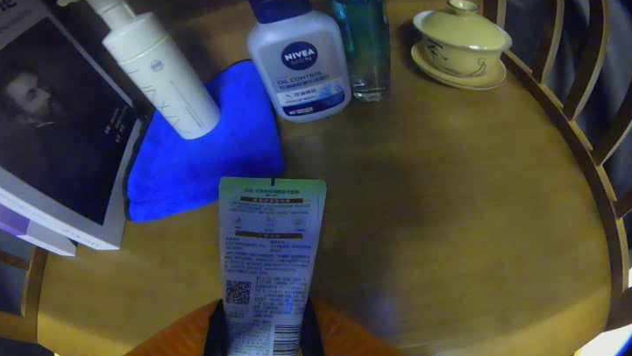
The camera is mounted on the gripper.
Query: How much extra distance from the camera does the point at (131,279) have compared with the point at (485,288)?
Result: ~40 millimetres
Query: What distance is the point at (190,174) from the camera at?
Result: ~195 millimetres
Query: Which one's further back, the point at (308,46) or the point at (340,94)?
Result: the point at (340,94)
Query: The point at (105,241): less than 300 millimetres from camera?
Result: yes
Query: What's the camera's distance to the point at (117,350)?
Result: ~144 millimetres
